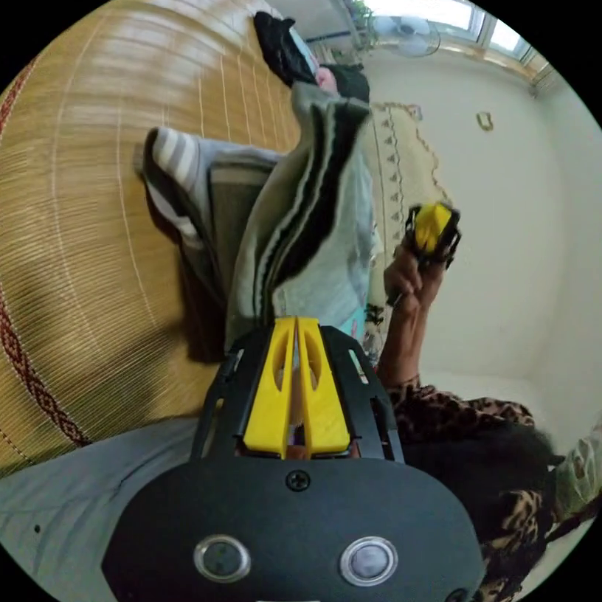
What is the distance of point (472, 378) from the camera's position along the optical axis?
2.04 meters

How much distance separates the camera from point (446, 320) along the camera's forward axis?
76.43 inches

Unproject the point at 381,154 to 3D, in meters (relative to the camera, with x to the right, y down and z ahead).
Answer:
(0.703, -1.281, 1.504)

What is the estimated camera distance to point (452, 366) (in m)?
2.12

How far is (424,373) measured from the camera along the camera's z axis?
7.464 feet

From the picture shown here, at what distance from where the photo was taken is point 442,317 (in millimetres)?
1952

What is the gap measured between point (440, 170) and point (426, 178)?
0.581ft

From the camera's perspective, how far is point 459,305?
6.021 feet

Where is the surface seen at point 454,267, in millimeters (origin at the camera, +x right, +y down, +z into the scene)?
(1487, -355, 1706)

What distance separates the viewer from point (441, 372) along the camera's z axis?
2.21 m

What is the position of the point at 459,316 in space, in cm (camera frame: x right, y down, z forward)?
(170.3, 12.1, 187.4)

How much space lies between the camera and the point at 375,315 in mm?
2099

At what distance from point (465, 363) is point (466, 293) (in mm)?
943

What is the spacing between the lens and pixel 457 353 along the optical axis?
2.04 metres

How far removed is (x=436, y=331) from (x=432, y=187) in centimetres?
147.6
